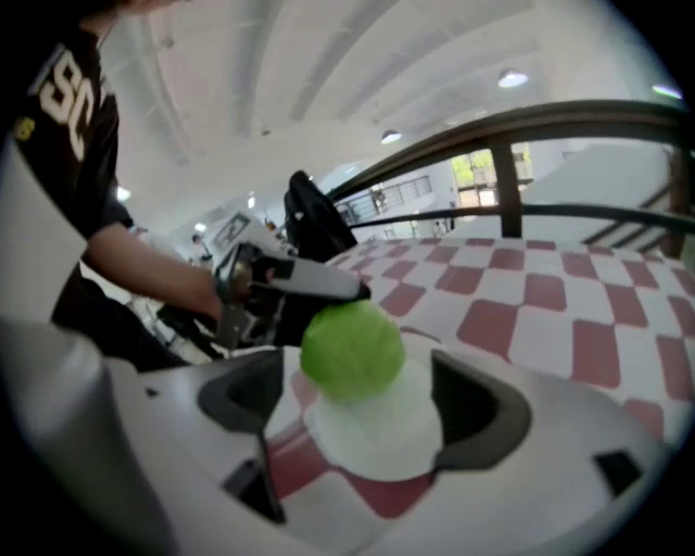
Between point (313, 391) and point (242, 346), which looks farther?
point (313, 391)

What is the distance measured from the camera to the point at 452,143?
1.034 ft

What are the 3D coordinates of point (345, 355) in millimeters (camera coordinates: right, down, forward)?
(-3, 57, 107)

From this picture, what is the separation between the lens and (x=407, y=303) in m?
0.257

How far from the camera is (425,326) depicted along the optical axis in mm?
203

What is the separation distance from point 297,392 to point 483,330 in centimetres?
24.3

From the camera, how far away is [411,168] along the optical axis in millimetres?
462

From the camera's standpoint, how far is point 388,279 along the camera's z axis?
347 mm

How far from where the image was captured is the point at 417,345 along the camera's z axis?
0.173 m

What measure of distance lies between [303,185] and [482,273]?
0.703 metres

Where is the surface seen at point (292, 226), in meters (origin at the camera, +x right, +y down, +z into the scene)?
(-0.235, -0.194, 0.637)

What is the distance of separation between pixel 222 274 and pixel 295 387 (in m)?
0.167

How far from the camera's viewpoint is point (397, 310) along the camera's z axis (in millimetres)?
252

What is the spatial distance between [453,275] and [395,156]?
1.451 ft

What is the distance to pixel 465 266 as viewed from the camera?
0.907 ft

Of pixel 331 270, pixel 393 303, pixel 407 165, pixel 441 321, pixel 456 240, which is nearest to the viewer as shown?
pixel 331 270

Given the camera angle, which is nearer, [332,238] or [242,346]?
[242,346]
